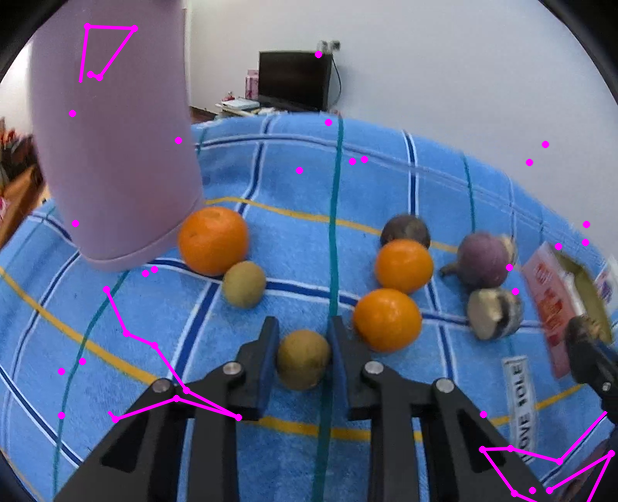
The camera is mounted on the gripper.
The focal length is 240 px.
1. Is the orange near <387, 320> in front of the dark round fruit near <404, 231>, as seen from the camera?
yes
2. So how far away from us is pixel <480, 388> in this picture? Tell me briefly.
Pixel <480, 388> appears at a camera distance of 4.3 inches.
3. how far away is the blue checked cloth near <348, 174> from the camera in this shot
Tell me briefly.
The distance from the camera to the blue checked cloth near <348, 174> is 8.4 inches.
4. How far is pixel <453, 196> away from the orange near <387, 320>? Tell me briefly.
The vector from pixel <453, 196> to the orange near <387, 320> has a length of 7.4 inches.
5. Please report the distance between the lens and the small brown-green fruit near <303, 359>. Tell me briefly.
The z-distance from the camera to the small brown-green fruit near <303, 359> is 3.8 inches.
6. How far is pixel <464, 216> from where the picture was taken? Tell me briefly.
The z-distance from the camera to pixel <464, 216> is 8.3 inches.
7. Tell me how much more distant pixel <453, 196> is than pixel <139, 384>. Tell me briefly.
Subtracting the depth of pixel <139, 384> from that of pixel <453, 196> gives 4.7 inches.
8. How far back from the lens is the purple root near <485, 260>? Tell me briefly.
From the viewpoint of this photo, the purple root near <485, 260> is 5.4 inches away.
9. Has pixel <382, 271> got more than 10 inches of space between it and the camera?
no
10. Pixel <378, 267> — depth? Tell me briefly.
The estimated depth of pixel <378, 267> from the camera is 5.9 inches.
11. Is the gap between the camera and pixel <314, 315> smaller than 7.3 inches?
yes
